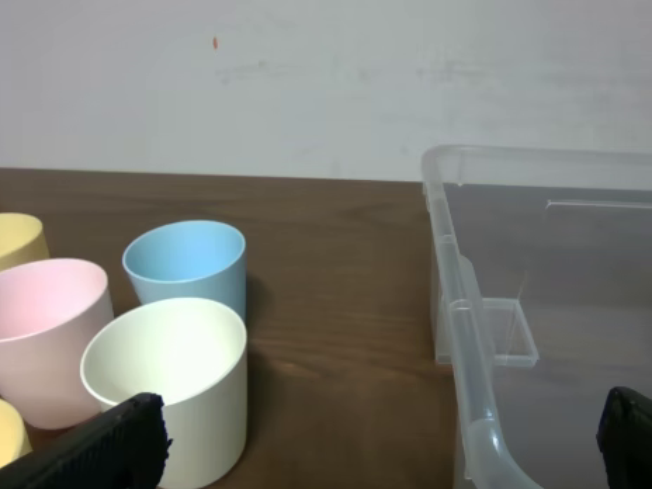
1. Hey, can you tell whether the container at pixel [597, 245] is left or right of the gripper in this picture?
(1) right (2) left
1
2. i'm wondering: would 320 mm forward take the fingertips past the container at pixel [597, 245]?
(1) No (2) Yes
2
